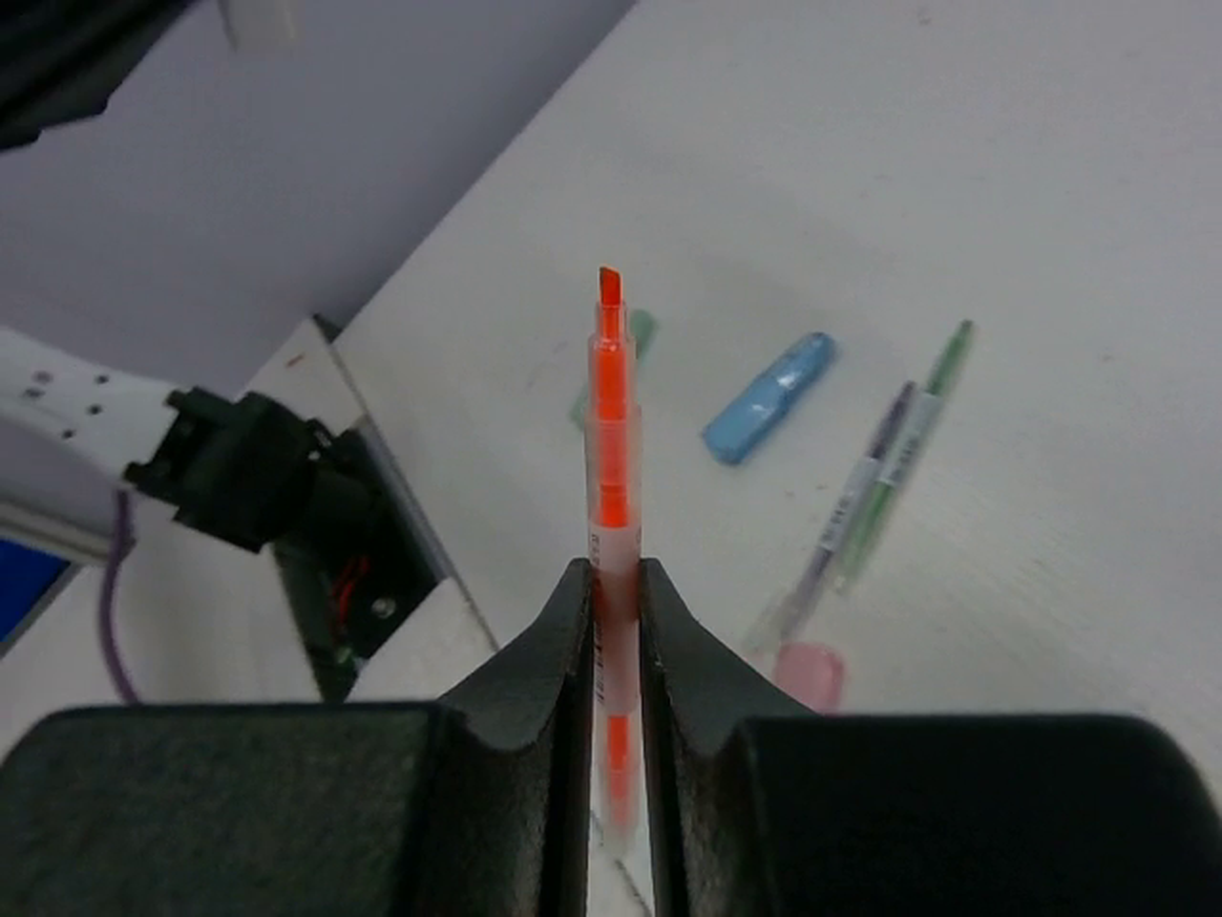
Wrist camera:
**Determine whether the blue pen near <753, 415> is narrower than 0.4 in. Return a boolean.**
false

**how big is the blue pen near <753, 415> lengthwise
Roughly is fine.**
The physical length of the blue pen near <753, 415> comes to roughly 8 cm.

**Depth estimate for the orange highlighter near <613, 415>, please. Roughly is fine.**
The orange highlighter near <613, 415> is at a depth of 13 cm.

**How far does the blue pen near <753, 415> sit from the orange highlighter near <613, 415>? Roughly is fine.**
The real-world distance between the orange highlighter near <613, 415> and the blue pen near <753, 415> is approximately 27 cm.

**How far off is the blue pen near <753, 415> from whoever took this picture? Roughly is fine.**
The blue pen near <753, 415> has a depth from the camera of 39 cm.

